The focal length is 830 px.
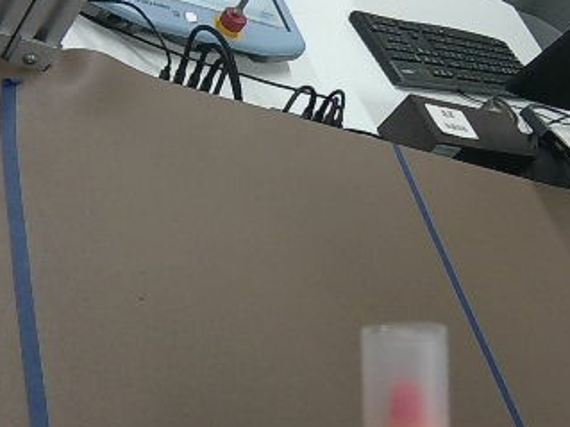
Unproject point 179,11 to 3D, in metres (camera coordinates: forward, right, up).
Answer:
(0.902, -0.115, 0.220)

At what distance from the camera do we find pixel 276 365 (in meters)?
0.562

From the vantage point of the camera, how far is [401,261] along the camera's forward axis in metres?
0.718

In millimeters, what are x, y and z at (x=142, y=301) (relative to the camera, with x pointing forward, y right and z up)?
(532, -89, -54)

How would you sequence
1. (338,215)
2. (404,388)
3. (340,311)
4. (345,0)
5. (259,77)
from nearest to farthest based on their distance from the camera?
1. (404,388)
2. (340,311)
3. (338,215)
4. (259,77)
5. (345,0)

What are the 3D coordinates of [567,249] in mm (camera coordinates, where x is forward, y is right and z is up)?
(919, 318, -41)

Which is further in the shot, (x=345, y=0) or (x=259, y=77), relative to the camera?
(x=345, y=0)

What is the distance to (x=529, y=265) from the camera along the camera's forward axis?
84.7 centimetres

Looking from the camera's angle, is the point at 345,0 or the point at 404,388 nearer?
the point at 404,388

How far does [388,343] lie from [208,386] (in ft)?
1.188

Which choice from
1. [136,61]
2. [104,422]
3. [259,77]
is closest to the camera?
[104,422]

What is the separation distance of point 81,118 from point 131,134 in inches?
1.52

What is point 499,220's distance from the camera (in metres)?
0.868

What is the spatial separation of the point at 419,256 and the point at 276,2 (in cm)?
45.1

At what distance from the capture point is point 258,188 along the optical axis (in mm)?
666

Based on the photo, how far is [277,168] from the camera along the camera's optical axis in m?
0.697

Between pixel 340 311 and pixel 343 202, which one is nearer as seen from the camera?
pixel 340 311

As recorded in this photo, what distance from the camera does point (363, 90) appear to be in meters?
1.101

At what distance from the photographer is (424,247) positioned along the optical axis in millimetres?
755

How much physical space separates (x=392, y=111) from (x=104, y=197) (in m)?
0.558

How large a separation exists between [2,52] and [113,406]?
0.854 ft

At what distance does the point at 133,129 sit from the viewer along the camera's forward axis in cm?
62.3

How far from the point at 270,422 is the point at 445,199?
1.220 feet
